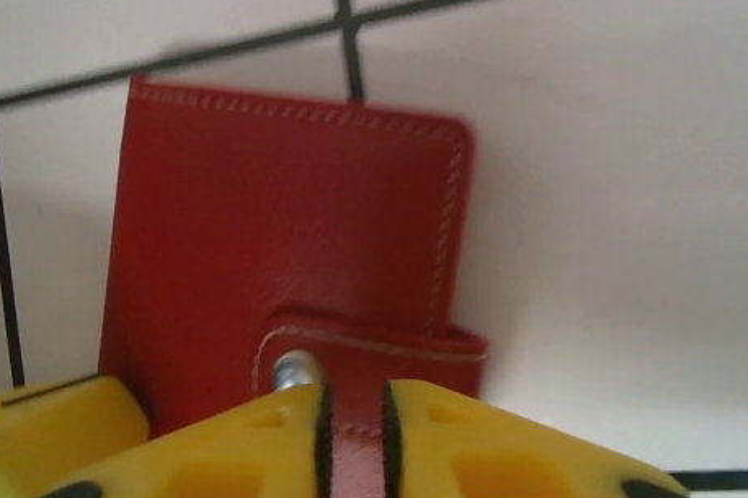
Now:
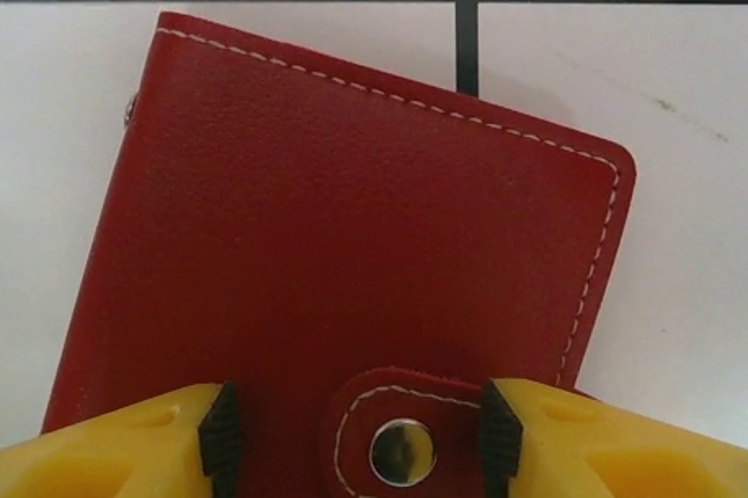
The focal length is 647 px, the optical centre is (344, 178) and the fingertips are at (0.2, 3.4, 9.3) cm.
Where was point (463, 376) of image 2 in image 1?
[346, 315]
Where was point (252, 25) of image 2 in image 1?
[194, 80]
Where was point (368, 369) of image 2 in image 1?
[275, 315]
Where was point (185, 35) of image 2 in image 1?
[146, 97]
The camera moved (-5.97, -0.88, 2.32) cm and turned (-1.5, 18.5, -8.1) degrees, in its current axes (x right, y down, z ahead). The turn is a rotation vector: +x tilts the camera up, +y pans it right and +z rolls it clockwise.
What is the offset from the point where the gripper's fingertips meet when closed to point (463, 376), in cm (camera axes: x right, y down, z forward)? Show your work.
Match in image 1: (346, 315)
Lens distortion: small
Without the rotation = (346, 315) rotated by (1.5, -18.5, 8.1) degrees = (111, 288)
Parallax in x = 111 - 463 = -352 px
Pixels from centre = 111 - 344 = -233 px
Depth = (focal length * move right - pixels from centre * move ahead) / parallax = (647 * (-5.97) - (-233) * 2.32) / (-352) = (-3862.59 - (-540.56)) / (-352) = -3322.03 / (-352) = 9.4 cm
Right of the camera = (x - centre x) * depth / focal length = (463 - 344) * 9.4 / 647 = 1.7 cm
Down from the camera = (y - centre y) * depth / focal length = (376 - 178) * 9.4 / 647 = 2.9 cm
Offset = (right, down, depth) - fingertips = (1.7, 2.9, 9.4) - (0.2, 3.4, 9.3) = (1.5, -0.5, 0.1) cm
Would the fingertips close on that exact spot? yes
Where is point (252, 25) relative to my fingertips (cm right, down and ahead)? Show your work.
Match in image 1: (194, 80)
Lens distortion: small
Without the rotation = (194, 80) rotated by (1.5, -18.5, 8.1) degrees = (-34, 8)
Parallax in x = -34 - 252 = -286 px
Pixels from centre = -34 - 344 = -378 px
Depth = (focal length * move right - pixels from centre * move ahead) / parallax = (647 * (-5.97) - (-378) * 2.32) / (-286) = (-3862.59 - (-876.96)) / (-286) = -2985.63 / (-286) = 10.4 cm
Right of the camera = (x - centre x) * depth / focal length = (252 - 344) * 10.4 / 647 = -1.5 cm
Down from the camera = (y - centre y) * depth / focal length = (25 - 178) * 10.4 / 647 = -2.5 cm
Offset = (right, down, depth) - fingertips = (-1.5, -2.5, 10.4) - (0.2, 3.4, 9.3) = (-1.7, -5.9, 1.1) cm
Would the fingertips close on that exact spot? no
